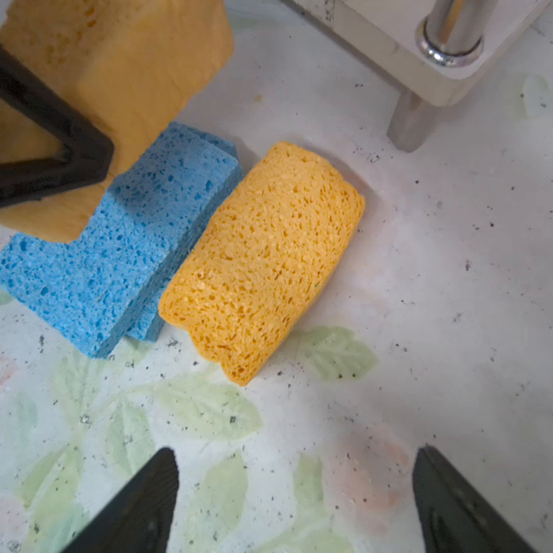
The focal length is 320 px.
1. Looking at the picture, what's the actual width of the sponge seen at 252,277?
2.6 in
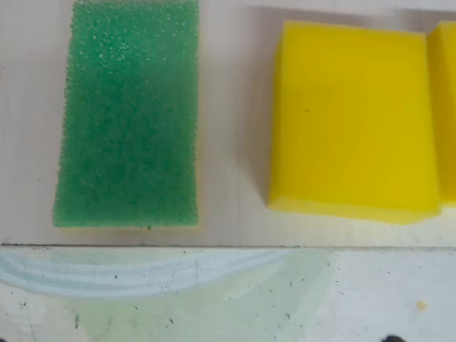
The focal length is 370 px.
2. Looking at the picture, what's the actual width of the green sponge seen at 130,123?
2.5 in
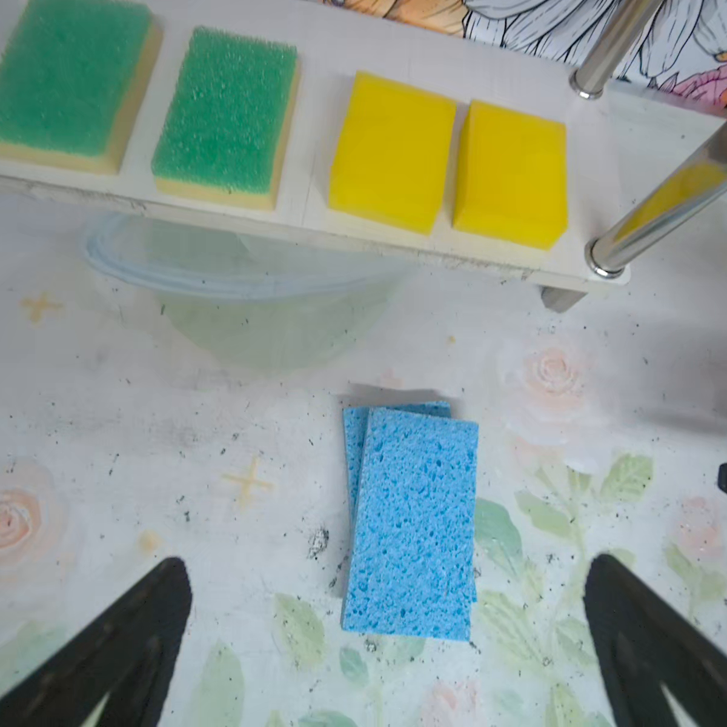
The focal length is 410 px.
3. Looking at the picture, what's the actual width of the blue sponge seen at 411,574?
2.9 in
